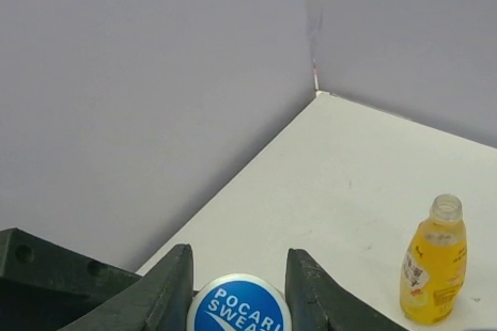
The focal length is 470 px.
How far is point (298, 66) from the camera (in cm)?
90.4
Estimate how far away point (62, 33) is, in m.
0.53
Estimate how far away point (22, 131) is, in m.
0.54
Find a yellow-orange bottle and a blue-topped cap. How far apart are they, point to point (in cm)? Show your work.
Yellow-orange bottle: pixel (432, 278), depth: about 52.6 cm
Blue-topped cap: pixel (239, 320), depth: about 12.3 cm
Offset across the image: about 22.0 cm
Depth offset = 52.6 - 12.3 = 40.3 cm
Straight-line distance = sqrt(offset across the image^2 + depth offset^2) = sqrt(22.0^2 + 40.3^2) = 45.9 cm
